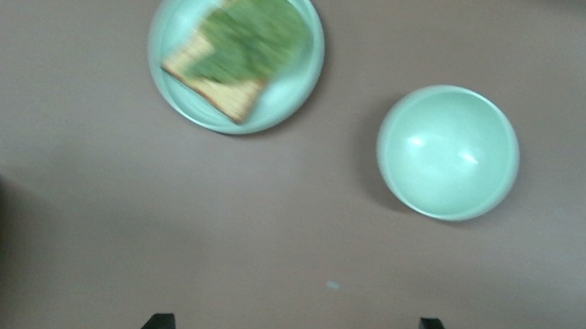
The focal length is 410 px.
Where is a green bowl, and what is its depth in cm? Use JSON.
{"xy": [448, 151], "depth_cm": 45.4}
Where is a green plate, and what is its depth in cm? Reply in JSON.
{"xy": [177, 26], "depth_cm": 49.1}
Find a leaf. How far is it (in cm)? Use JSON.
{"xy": [246, 30], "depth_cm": 46.7}
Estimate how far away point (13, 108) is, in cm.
51.5
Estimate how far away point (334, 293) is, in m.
0.465
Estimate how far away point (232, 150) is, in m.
0.487
